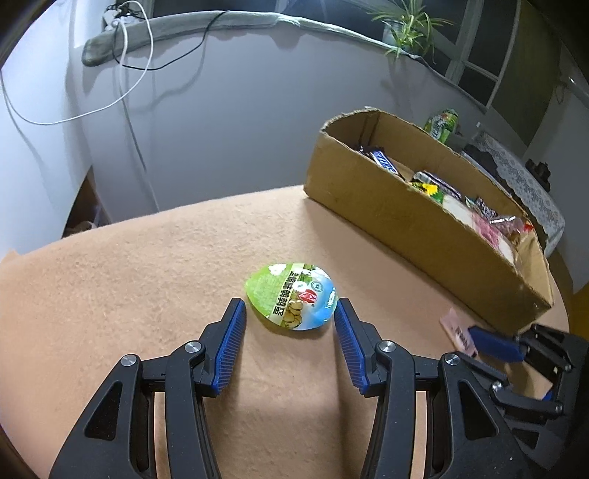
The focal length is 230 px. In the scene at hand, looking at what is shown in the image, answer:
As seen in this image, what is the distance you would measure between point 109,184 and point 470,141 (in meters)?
1.548

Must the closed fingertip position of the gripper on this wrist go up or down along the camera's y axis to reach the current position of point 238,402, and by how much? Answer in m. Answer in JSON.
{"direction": "down", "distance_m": 0.044}

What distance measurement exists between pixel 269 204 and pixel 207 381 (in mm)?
142

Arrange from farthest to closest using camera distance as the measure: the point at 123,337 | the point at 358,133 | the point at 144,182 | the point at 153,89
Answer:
the point at 144,182 → the point at 153,89 → the point at 358,133 → the point at 123,337

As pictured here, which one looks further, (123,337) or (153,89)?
(153,89)

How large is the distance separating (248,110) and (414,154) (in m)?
0.401

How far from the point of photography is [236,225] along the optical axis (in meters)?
0.160

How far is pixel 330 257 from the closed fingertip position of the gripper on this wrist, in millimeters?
46

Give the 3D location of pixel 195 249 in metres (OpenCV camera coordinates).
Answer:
(-0.063, 0.003, 0.141)

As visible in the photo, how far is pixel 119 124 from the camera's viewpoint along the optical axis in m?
0.352

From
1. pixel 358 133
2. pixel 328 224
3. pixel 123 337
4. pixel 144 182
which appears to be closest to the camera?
pixel 123 337

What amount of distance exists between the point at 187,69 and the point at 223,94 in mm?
109

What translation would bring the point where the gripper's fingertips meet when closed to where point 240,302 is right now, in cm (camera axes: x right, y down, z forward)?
(-2.5, -0.5, -1.7)

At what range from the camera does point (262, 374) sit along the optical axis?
10.3cm

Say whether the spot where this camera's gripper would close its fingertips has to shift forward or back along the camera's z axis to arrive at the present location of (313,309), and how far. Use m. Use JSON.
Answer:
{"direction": "back", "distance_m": 0.019}

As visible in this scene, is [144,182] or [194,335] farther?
[144,182]

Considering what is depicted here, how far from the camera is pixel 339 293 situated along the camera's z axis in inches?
5.53

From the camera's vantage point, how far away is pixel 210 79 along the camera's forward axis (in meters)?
0.376

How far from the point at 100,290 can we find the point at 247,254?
10.7 cm

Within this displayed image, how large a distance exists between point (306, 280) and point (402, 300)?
7.7 cm

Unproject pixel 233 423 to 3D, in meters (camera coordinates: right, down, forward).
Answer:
(-0.028, 0.088, 0.083)

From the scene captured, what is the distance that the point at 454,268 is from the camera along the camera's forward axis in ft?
0.443

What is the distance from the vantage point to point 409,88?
0.534m

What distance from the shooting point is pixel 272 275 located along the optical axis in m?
0.124

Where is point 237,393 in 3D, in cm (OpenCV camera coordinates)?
(-2.7, 7.5, 9.4)

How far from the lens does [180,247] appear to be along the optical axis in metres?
0.140

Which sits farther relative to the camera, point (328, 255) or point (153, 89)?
point (153, 89)
